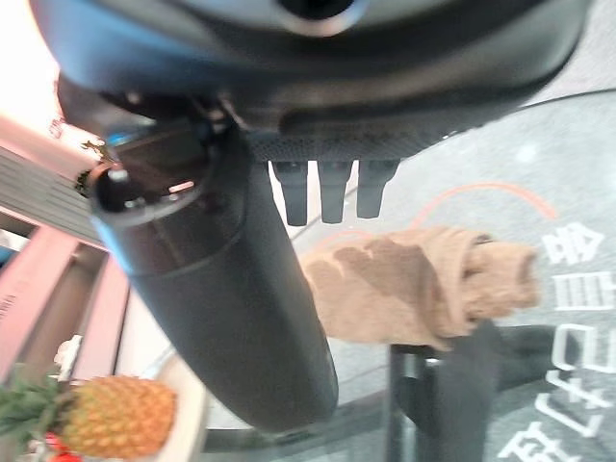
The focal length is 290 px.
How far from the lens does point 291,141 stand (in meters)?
0.061

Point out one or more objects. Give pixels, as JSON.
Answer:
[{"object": "cloth", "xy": [414, 283]}]

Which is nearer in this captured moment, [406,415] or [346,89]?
[346,89]

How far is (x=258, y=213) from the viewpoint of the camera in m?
0.066

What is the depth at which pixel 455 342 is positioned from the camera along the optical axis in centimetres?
19.0

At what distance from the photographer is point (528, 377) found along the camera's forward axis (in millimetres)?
157

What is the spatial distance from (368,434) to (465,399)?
0.260 feet

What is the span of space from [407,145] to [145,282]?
0.207 ft

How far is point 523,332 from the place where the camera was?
169 mm

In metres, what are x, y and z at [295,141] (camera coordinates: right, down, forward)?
(-0.002, -0.021, 0.061)

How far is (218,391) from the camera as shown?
0.276 feet

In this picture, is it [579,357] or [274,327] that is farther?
[579,357]

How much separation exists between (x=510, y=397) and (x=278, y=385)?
14.6 centimetres

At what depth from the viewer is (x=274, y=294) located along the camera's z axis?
0.074m

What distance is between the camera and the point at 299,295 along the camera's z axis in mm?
83

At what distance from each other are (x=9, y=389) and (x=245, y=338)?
1.320 ft

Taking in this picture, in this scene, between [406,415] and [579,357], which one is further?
[406,415]

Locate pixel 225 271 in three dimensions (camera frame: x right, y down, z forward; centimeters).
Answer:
(-1.8, 0.7, 6.3)
